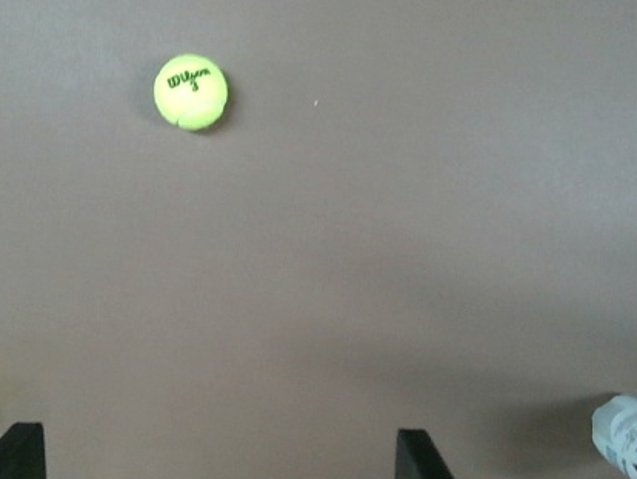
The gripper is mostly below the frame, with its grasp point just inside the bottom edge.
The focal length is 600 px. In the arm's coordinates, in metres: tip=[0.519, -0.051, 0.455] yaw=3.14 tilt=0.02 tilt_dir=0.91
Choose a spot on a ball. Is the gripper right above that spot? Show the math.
Ball: pixel (190, 83)
Going straight down, the gripper lands at: (255, 249)
Gap right in the picture ~ -0.054 m
Gap up in the picture ~ 0.160 m
Picture right, in the arm's axes = (cos(yaw), sin(yaw)) = (cos(3.14), sin(3.14)) = (-1.000, 0.002)
Picture up, in the arm's axes = (-sin(yaw), cos(yaw)) = (-0.002, -1.000)
Move = gap right * picture right + gap up * picture up = -0.054 * (-1.000, 0.002) + 0.160 * (-0.002, -1.000) = (0.054, -0.160) m
Target = tip + move = (0.519, -0.051) + (0.054, -0.160) = (0.573, -0.211) m
Length of the move = sqrt(0.054**2 + (-0.160)**2) = 0.169 m
Lined up (within 0.02 m)? 0.169 >= 0.02, so no
